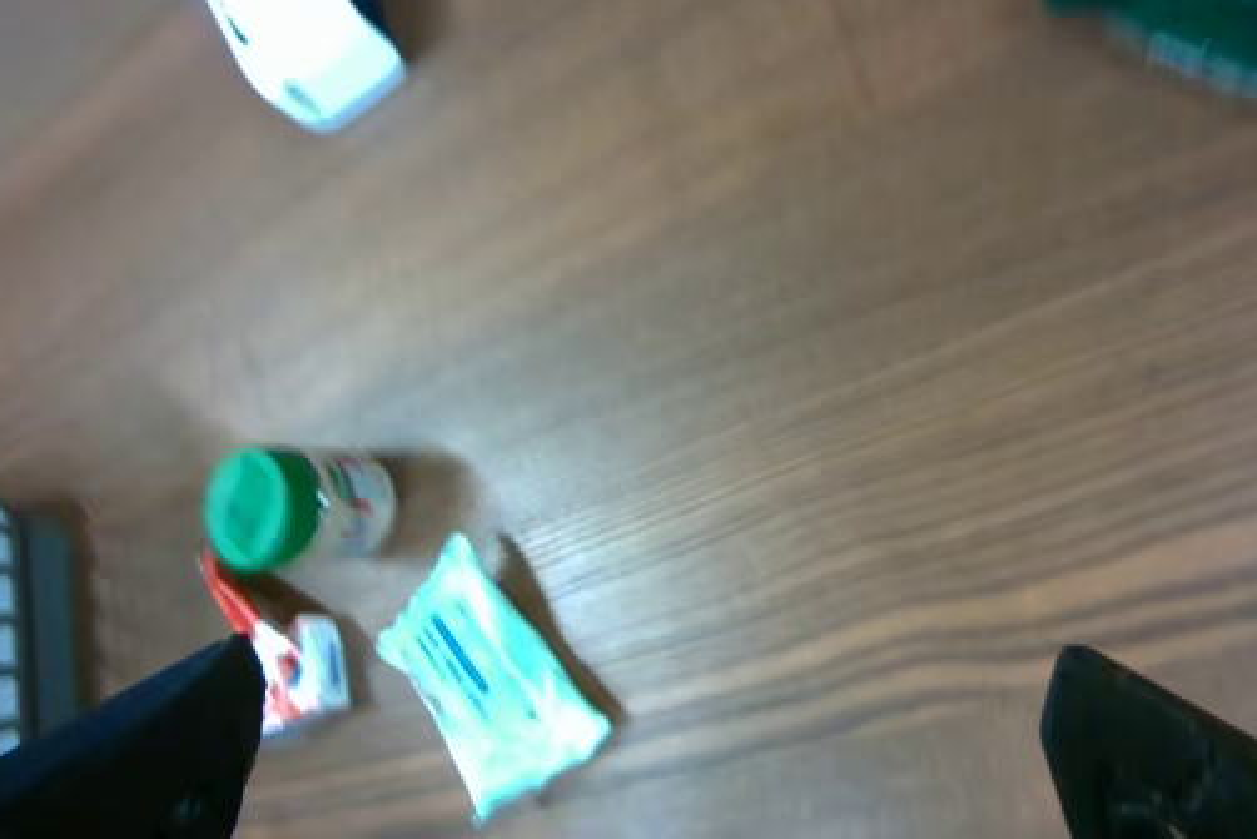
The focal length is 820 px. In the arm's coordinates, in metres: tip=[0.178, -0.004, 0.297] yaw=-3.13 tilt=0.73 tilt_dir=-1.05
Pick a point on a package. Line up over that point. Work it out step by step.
Package: at (524, 730)
Spot straight below the gripper: (921, 586)
Gap right in the picture ≈ -0.195 m
Gap up in the picture ≈ -0.076 m
Picture right, in the arm's axes = (cos(yaw), sin(yaw)) = (cos(-3.13), sin(-3.13)) = (-1.000, -0.012)
Picture up, in the arm's axes = (-sin(yaw), cos(yaw)) = (0.012, -1.000)
Move = gap right × picture right + gap up × picture up = -0.195 × (-1.000, -0.012) + (-0.076) × (0.012, -1.000) = (0.194, 0.078) m
Target = tip + move = (0.178, -0.004) + (0.194, 0.078) = (0.372, 0.074) m
Distance to move = √(0.194² + 0.078²) = 0.209 m
Already lined up (within 0.02 m)? 0.209 ≥ 0.02, so no
